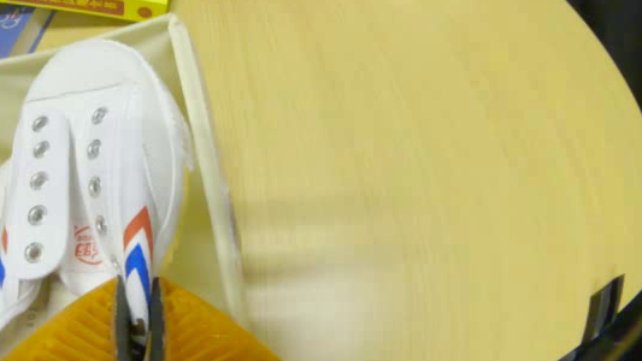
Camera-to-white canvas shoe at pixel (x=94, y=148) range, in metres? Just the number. 0.131
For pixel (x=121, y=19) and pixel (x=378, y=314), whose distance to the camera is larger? pixel (x=121, y=19)
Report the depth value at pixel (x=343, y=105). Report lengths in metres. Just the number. 0.375
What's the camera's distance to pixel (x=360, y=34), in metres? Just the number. 0.429
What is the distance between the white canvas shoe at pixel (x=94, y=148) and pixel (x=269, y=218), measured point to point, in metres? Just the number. 0.193
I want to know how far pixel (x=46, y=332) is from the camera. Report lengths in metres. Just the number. 0.087
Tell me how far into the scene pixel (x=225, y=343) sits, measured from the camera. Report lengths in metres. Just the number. 0.104
